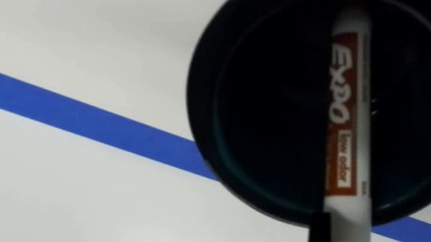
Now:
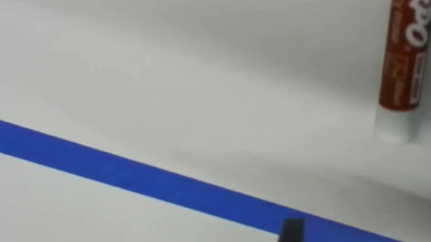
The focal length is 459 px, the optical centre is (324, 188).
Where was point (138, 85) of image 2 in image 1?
out of view
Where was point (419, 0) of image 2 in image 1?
moved
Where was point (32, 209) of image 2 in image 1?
out of view
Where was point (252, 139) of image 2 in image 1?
out of view
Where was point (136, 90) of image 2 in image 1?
out of view
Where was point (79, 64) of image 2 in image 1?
out of view
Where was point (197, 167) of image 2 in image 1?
out of view
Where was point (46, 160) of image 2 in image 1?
out of view
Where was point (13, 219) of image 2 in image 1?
out of view
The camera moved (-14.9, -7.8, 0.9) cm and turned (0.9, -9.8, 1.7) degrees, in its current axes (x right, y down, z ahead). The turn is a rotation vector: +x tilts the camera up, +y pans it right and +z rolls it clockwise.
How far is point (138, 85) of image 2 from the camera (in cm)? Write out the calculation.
In image 1: out of view, so can't triangulate
Depth by eye ~ 21.1 cm
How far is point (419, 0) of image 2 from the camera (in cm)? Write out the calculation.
In image 1: it moved, so can't triangulate
Depth by eye ~ 16.7 cm
